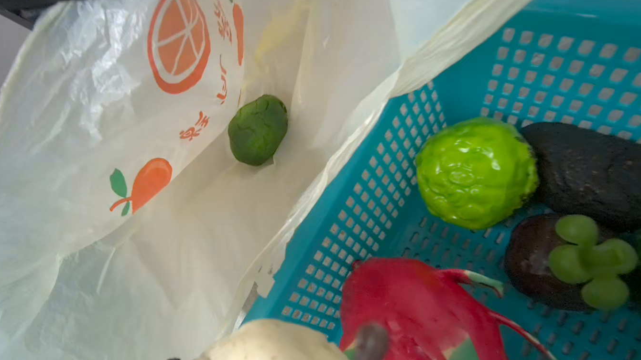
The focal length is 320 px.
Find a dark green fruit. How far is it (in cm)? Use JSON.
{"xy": [256, 131], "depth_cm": 34.6}
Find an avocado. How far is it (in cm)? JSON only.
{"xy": [607, 178], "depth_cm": 20.0}
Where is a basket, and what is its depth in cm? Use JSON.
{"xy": [635, 69], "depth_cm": 18.9}
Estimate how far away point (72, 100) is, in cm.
15.0
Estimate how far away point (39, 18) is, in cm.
13.8
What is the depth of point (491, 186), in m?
0.21
